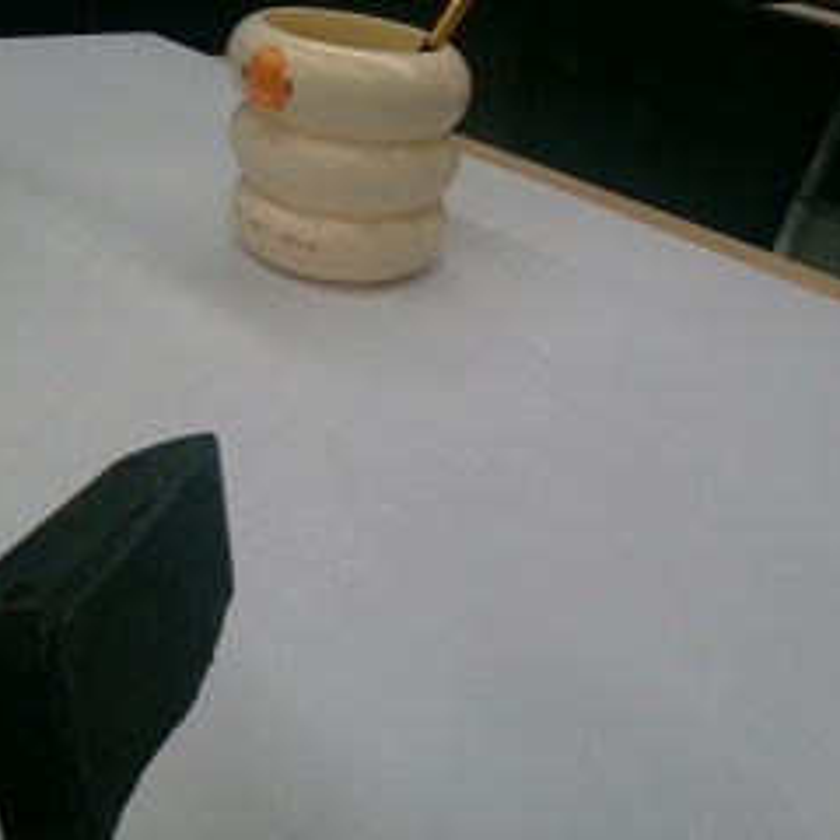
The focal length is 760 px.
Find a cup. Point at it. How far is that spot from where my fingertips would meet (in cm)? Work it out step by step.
Where the fingertips would meet: pixel (538, 464), depth ≈ 11.2 cm
Cup: pixel (351, 103), depth ≈ 29.4 cm
Forward = object depth − fingertip depth = 29.4 − 11.2 = 18.2 cm
Right of the fingertips ≈ -5.8 cm
Down from the fingertips ≈ -12.9 cm
Straight-line distance = √(forward² + right² + down²) = √(18.2² + (-5.8)² + (-12.9)²) = 23.0 cm
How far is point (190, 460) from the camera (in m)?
0.084
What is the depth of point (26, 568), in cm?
6.3
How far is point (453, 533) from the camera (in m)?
0.230
